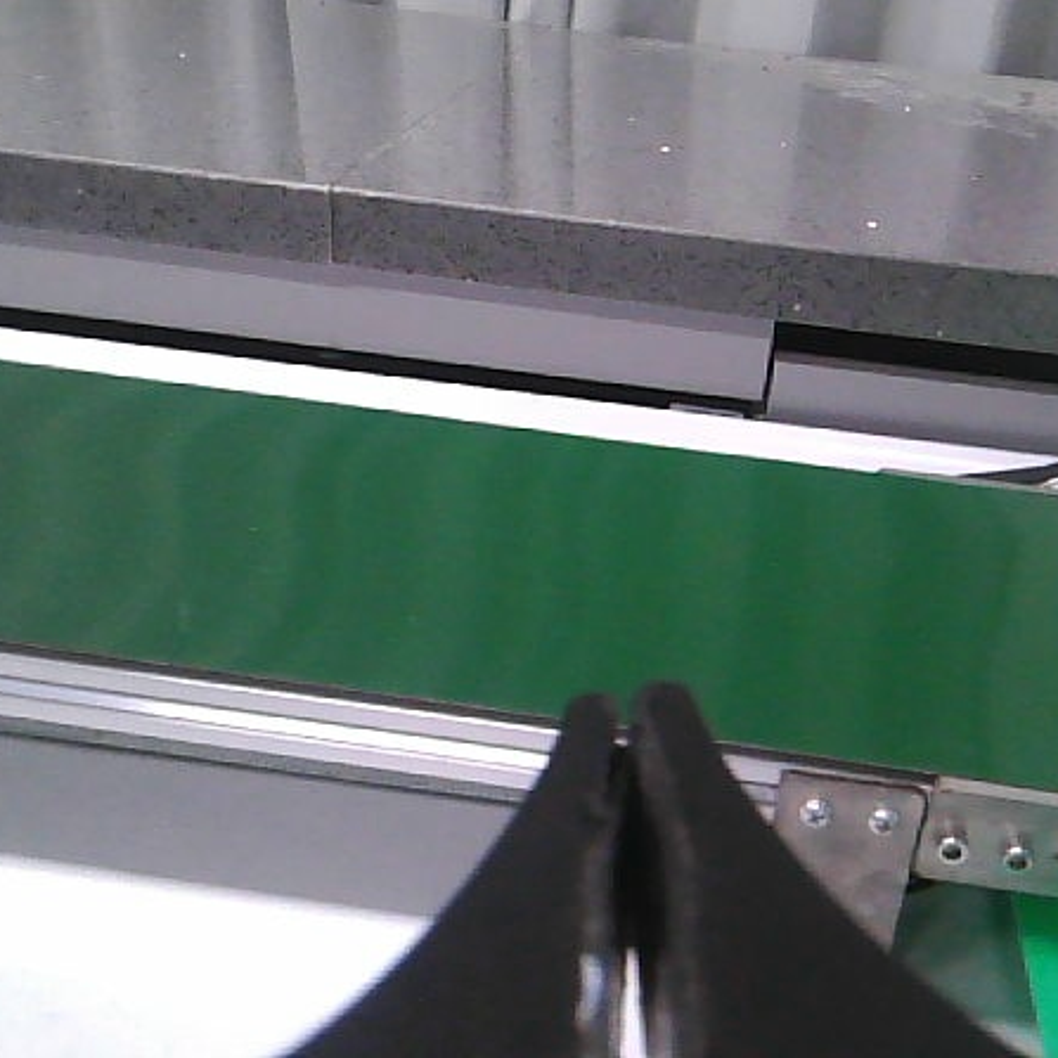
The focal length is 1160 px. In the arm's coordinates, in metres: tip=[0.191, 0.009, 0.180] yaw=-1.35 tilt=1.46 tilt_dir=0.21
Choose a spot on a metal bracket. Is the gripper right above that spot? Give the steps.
Metal bracket: at (855, 831)
Going straight down, the gripper lands: below the image
Offset right in the image ≈ 0.058 m
Offset up in the image ≈ 0.119 m
Image right, in the arm's axes = (cos(yaw), sin(yaw)) = (cos(-1.35), sin(-1.35)) = (0.219, -0.976)
Image up, in the arm's axes = (-sin(yaw), cos(yaw)) = (0.976, 0.219)
Move = offset right × image right + offset up × image up = 0.058 × (0.219, -0.976) + 0.119 × (0.976, 0.219) = (0.129, -0.031) m
New position = tip + move = (0.191, 0.009) + (0.129, -0.031) = (0.320, -0.022) m
Length of the move = √(0.129² + (-0.031)²) = 0.133 m
Lined up (within 0.02 m)? 0.133 ≥ 0.02, so no
